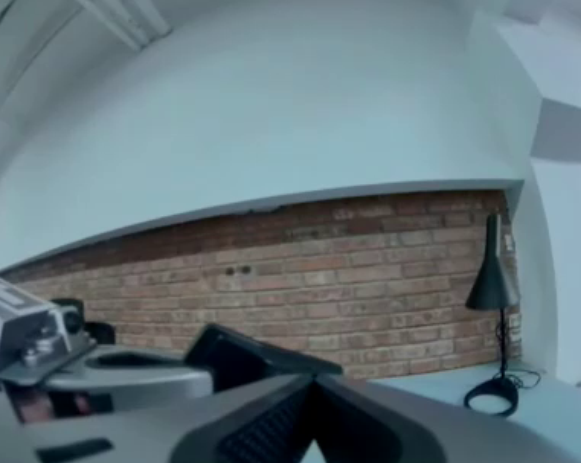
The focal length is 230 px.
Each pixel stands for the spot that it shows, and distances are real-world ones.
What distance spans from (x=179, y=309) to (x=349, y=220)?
2.564ft

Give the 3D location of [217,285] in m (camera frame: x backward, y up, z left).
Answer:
(-0.871, -0.207, 0.290)

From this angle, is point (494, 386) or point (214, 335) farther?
point (494, 386)

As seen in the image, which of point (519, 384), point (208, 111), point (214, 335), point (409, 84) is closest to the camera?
point (214, 335)

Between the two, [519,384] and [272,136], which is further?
[272,136]

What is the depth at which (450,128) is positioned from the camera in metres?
0.655

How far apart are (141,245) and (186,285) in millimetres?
338

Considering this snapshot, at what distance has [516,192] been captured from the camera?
608 mm

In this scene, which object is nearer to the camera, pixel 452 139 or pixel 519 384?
pixel 519 384

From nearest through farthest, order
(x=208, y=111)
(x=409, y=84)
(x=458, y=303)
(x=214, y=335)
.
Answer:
(x=214, y=335), (x=458, y=303), (x=409, y=84), (x=208, y=111)

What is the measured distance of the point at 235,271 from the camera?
864mm

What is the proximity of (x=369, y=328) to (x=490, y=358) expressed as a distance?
0.488 m

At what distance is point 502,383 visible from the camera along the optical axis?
0.379 m

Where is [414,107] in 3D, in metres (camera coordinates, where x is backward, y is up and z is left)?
(-0.701, 0.453, -0.418)

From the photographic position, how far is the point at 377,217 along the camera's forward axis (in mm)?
780

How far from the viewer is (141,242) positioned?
39.97 inches

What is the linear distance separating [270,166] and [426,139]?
527mm

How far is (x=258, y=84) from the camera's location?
0.874 meters

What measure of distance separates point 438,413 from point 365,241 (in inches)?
29.66

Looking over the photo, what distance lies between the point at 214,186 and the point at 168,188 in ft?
0.706

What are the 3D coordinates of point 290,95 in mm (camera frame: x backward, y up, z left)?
(-823, 518, 9)

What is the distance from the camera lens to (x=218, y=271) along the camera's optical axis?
34.69 inches

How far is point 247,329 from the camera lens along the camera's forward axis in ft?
2.638
